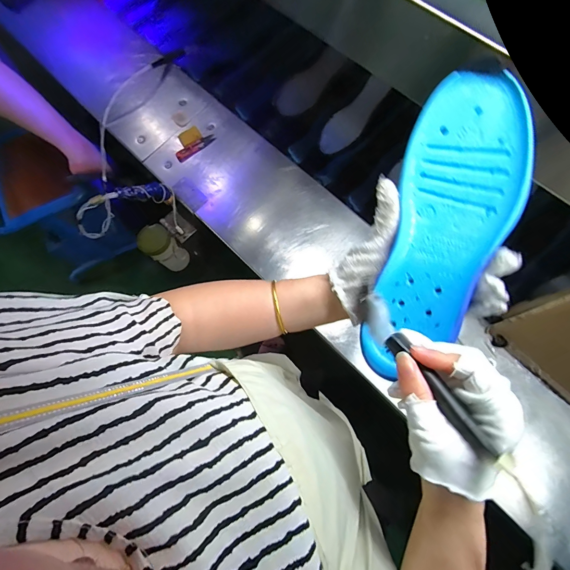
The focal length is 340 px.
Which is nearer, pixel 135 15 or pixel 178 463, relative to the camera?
pixel 178 463

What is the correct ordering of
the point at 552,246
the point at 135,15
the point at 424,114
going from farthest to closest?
the point at 135,15 → the point at 552,246 → the point at 424,114

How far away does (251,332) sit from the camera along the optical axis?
1.190ft

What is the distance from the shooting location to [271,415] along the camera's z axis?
25.3cm

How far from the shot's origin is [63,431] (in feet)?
0.530

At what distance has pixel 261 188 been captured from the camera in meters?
0.761

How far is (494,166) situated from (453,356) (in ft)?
0.519

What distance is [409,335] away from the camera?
0.262m

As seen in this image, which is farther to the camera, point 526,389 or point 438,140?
point 526,389

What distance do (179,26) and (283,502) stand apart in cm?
125.3

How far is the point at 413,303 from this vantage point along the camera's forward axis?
300mm

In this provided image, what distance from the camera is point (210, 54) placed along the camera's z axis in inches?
40.28

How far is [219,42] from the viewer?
3.424ft

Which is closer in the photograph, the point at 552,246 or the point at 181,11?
the point at 552,246

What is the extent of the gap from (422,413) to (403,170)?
201 millimetres

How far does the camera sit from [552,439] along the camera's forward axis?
58.1 centimetres

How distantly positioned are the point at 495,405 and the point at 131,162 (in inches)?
50.30

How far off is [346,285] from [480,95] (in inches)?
7.40

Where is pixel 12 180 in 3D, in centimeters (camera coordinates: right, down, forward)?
(-92.5, -35.4, 114.1)

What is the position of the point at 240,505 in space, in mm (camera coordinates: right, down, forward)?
(-25, 126, 193)

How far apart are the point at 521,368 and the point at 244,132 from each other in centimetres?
75.4

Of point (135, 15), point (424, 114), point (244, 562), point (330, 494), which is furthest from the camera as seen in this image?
point (135, 15)

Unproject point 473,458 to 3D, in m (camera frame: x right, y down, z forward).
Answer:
(0.124, 0.114, 0.222)
